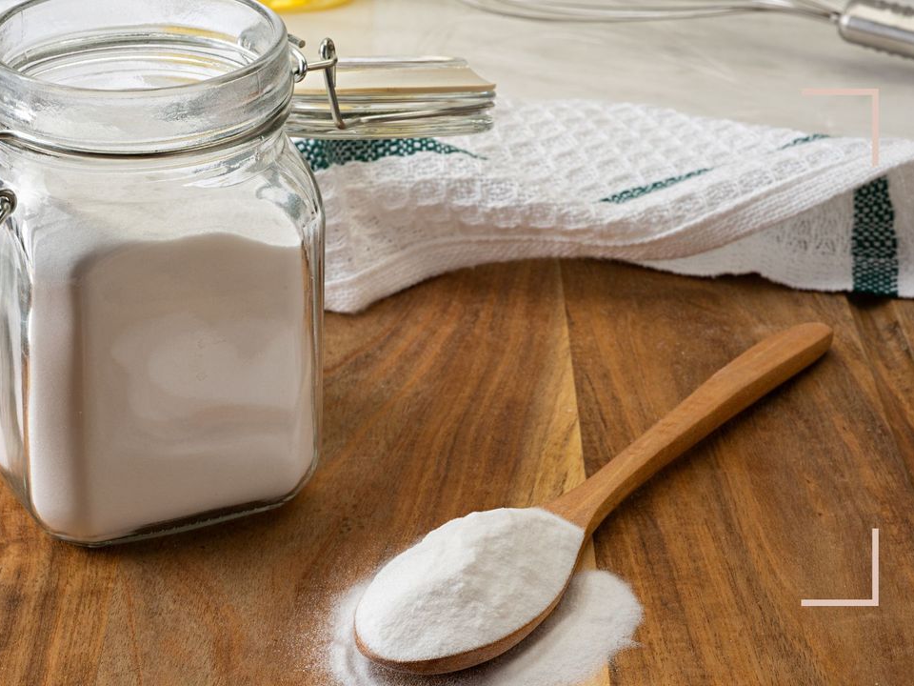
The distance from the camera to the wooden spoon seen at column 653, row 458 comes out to 0.56 metres.
